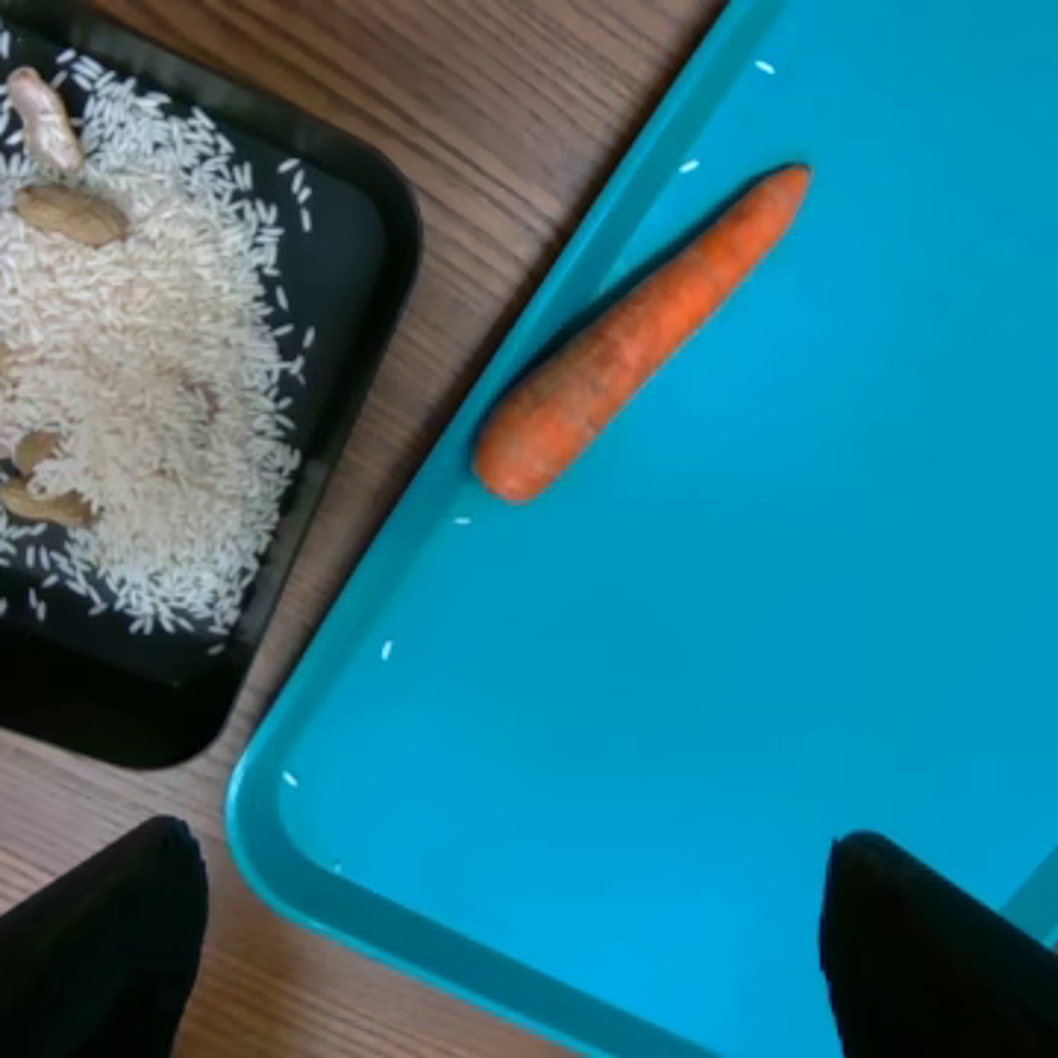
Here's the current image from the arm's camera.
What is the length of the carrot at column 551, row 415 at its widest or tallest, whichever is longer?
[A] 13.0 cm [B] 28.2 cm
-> A
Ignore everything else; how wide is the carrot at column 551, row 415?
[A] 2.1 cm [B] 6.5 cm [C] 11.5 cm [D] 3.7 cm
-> A
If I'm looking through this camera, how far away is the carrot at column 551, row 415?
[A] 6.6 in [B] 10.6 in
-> B
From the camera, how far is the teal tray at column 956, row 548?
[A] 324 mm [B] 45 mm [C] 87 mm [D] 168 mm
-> A
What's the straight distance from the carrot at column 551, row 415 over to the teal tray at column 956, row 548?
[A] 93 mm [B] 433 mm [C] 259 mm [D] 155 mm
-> D
